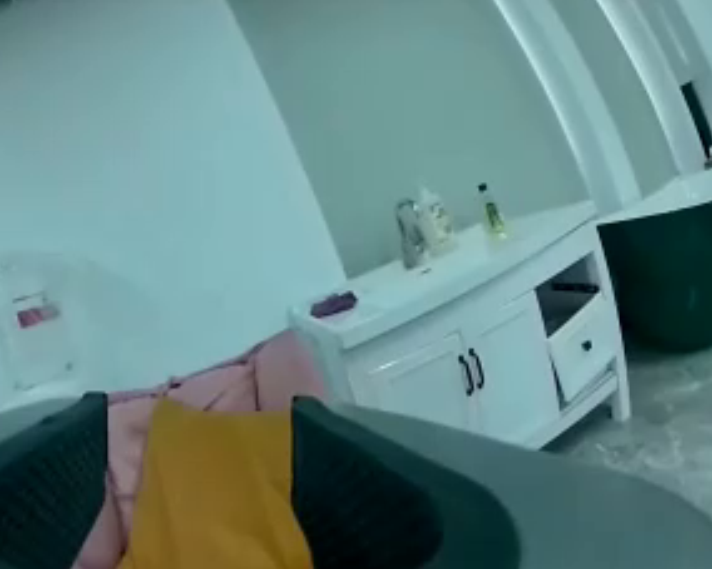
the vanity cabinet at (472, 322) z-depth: 1172 millimetres.
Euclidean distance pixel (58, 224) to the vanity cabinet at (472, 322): 1510 millimetres.
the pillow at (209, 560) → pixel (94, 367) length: 1018 millimetres.
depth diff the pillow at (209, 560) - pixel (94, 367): -684 millimetres.
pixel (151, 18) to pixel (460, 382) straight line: 1837 millimetres.
